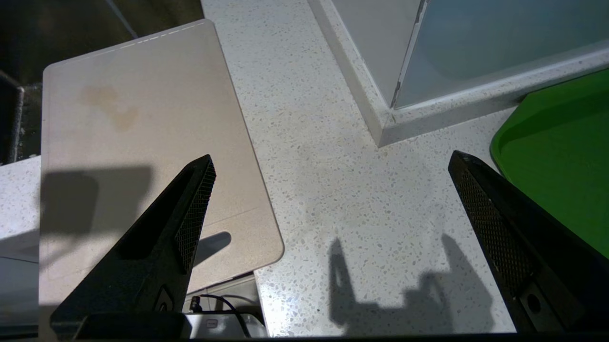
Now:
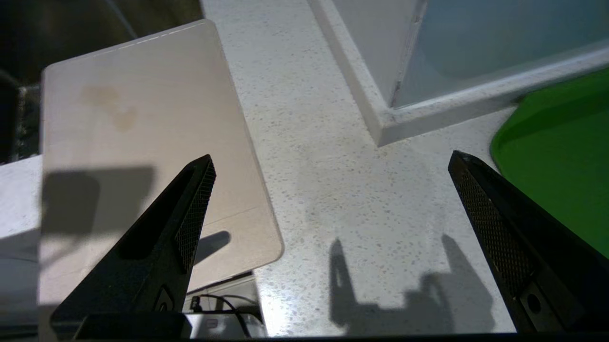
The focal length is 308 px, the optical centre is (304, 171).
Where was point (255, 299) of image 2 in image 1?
[255, 299]
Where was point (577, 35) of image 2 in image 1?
[578, 35]
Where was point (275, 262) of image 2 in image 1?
[275, 263]
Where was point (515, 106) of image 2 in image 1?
[515, 106]
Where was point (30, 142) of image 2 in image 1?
[28, 142]
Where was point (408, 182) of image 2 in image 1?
[409, 182]
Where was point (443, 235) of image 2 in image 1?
[444, 235]
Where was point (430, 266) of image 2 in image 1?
[431, 266]
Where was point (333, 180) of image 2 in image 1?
[333, 181]
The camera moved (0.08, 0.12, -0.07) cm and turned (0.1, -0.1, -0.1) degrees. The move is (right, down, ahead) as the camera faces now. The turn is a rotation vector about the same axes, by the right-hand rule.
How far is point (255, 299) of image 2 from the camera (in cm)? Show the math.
In image 1: (255, 299)
Lens distortion: small
Without the rotation = (255, 299) rotated by (-0.1, 0.1, 0.1) degrees = (255, 300)
Disparity in y = 300 - 299 = 1 px, too small to triangulate
Estimated depth ≈ 30.5 cm
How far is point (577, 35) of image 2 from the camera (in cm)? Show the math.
In image 1: (578, 35)
Lens distortion: too large to triangulate
Estimated depth ≈ 31.2 cm
